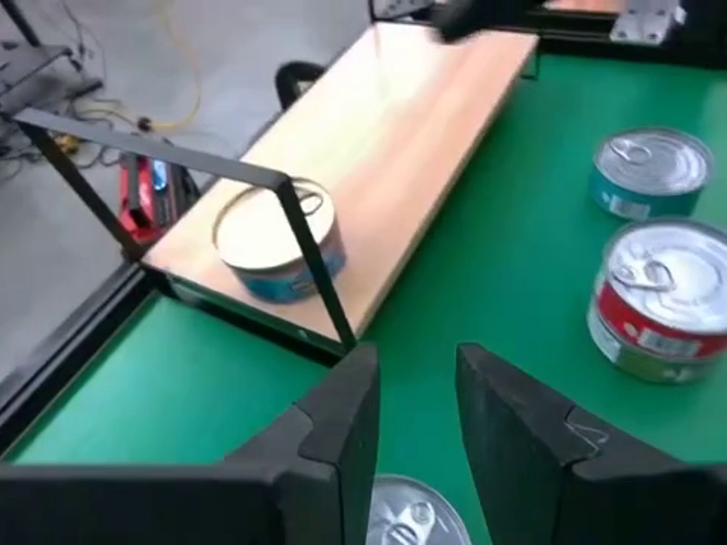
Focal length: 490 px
Input: how much farther is the point at (536,62) compared to the point at (470,149)
In centimeters, please.
Output: 13.6
Input: Need to know the nearer one: the point at (586,135) or the point at (258,330).
Output: point at (258,330)
Input: If you measured from the camera, would the point at (193,474) or the point at (315,320) be closer?
Output: point at (193,474)
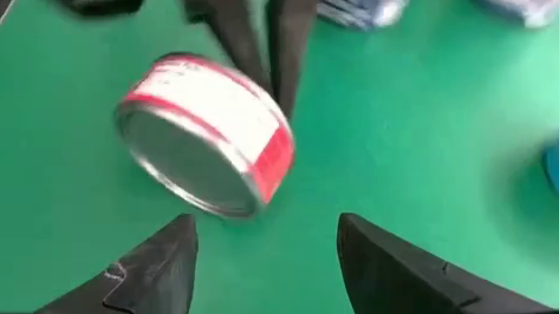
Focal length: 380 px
Input: Need to know the nearer one: the point at (179,260) or the point at (140,73).
Output: point at (179,260)
Input: If you measured from the camera, would the point at (71,243) or the point at (174,139) be closer?
Output: point at (174,139)
